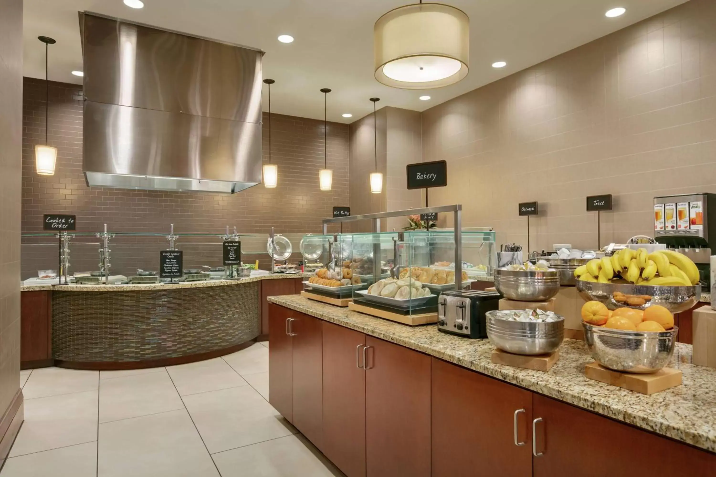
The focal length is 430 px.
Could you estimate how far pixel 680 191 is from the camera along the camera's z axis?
4562mm

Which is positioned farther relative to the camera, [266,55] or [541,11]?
[266,55]

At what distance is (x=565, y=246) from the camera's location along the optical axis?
18.4 ft

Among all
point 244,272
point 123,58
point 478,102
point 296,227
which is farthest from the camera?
point 296,227

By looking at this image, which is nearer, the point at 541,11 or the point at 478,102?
the point at 541,11

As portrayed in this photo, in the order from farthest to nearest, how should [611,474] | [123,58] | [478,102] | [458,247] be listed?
[478,102]
[123,58]
[458,247]
[611,474]

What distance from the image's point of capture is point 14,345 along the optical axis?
3.04 metres

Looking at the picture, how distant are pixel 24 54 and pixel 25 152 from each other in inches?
55.3

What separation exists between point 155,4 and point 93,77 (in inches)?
39.8

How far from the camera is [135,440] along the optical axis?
113 inches

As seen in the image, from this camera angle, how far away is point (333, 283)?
2.96 metres

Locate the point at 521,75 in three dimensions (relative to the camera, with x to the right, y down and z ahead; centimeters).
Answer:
(240, -239, 631)

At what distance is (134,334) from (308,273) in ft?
7.71

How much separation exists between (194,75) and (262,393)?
146 inches

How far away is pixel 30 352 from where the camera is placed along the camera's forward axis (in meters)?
4.46

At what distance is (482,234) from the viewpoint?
3148mm

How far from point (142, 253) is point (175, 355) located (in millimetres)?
1238

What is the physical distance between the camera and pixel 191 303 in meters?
4.72

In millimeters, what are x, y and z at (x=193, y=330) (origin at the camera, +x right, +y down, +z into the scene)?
(-1816, 1022, 4754)

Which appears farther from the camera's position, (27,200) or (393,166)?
(393,166)

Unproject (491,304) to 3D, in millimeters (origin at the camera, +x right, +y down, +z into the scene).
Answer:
(602, 300, 1941)

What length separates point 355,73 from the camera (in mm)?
6359

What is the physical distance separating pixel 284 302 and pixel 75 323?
2.79 m
